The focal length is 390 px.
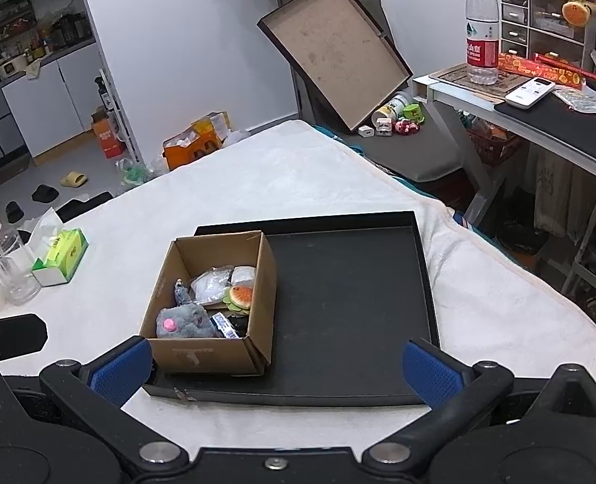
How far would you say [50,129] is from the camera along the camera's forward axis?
2480 millimetres

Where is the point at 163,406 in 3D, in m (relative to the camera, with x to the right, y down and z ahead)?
(-0.190, 0.236, 0.502)

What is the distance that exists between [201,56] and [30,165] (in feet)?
6.32

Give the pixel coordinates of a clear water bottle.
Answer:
(6, 262)

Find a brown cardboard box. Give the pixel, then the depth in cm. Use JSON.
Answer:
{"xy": [208, 356], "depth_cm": 47.9}

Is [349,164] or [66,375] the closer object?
[66,375]

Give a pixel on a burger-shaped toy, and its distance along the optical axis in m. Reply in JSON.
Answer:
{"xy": [240, 296], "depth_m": 0.561}

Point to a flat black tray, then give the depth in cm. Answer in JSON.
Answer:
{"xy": [349, 309], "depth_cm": 58.2}

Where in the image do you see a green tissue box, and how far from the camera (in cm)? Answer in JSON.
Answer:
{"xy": [63, 256], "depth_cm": 75.2}

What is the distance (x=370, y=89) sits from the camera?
43.62 inches

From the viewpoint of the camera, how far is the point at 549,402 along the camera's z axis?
0.220 feet

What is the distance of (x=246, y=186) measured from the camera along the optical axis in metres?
0.91

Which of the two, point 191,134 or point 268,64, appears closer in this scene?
point 191,134

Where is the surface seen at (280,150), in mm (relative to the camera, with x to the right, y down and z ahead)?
(-46, -240, 1007)

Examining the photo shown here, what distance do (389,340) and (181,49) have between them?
1.69 m

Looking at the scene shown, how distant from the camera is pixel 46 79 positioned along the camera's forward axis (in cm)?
226.0

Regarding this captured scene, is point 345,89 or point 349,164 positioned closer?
point 349,164

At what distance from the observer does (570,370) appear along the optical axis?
76 mm

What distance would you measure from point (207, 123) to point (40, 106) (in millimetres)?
1637

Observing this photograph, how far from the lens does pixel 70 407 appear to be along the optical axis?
0.210 feet

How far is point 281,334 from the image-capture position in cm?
56.7

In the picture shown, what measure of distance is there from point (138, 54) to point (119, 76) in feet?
0.45
